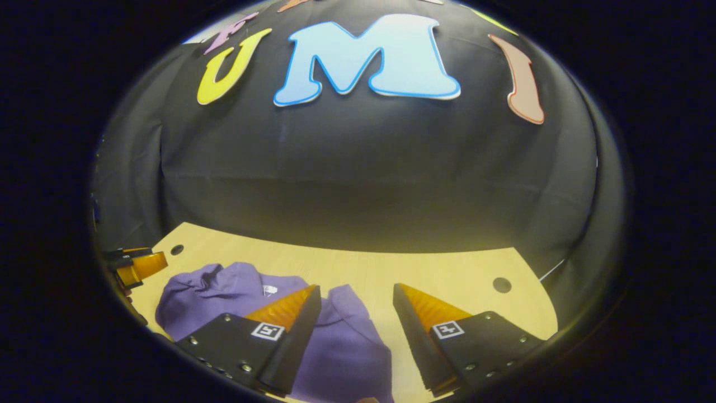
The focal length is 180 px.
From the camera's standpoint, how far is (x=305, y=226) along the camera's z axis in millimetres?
388

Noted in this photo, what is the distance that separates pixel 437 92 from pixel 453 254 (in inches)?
15.17

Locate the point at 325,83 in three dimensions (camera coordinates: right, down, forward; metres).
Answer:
(-0.063, -0.258, 0.253)

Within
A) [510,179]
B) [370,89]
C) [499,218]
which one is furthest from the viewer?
[499,218]

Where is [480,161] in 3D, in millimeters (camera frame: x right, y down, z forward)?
(226, -96, 273)

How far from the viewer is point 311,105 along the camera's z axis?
0.907ft

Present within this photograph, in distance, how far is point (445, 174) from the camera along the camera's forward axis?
294mm

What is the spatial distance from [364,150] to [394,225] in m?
0.174

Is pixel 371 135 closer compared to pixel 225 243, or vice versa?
pixel 371 135

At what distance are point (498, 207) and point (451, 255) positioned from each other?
16.4 centimetres

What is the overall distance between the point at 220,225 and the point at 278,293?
390 millimetres

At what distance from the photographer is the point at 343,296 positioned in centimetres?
27.2

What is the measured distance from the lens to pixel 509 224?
319 millimetres

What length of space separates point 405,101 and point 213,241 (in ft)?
1.900

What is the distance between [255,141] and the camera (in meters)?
0.327

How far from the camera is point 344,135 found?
0.290m

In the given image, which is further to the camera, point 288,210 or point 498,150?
point 288,210

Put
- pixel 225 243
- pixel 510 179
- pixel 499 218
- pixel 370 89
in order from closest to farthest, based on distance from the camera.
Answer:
pixel 370 89
pixel 510 179
pixel 499 218
pixel 225 243

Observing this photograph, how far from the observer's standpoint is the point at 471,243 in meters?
0.356

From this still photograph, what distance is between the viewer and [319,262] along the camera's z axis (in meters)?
0.349

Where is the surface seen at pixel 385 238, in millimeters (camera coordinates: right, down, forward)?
(54, 78, 372)

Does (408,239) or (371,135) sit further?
(408,239)

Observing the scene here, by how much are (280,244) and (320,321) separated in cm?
24.5
